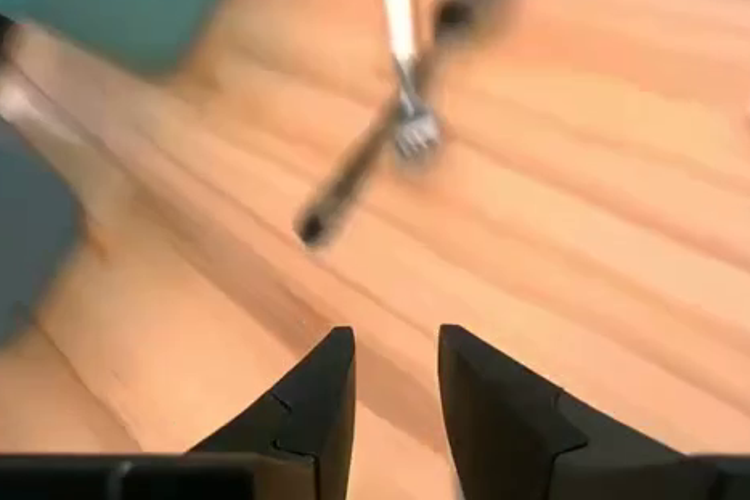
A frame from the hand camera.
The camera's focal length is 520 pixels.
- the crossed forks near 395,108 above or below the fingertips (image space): above
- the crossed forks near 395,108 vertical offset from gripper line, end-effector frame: 3 centimeters up
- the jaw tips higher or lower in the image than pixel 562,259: lower
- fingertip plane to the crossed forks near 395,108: 22 centimeters
